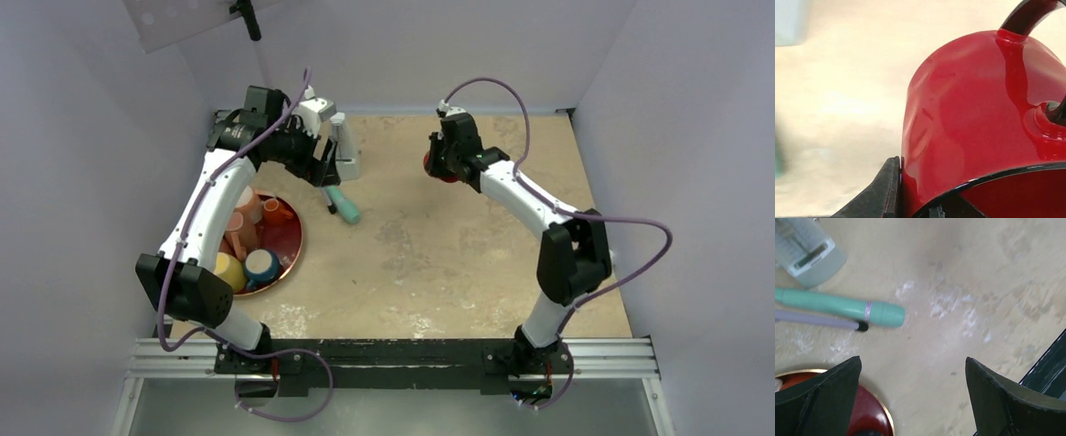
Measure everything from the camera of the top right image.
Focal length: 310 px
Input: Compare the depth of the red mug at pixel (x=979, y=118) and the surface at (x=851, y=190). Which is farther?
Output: the surface at (x=851, y=190)
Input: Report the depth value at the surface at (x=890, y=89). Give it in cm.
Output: 30.6 cm
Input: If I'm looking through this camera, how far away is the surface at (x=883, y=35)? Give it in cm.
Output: 30.9 cm
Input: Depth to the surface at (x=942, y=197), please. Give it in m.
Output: 0.089 m
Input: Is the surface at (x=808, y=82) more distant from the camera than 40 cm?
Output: no
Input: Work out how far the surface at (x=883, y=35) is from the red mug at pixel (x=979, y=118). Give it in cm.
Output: 22.9 cm
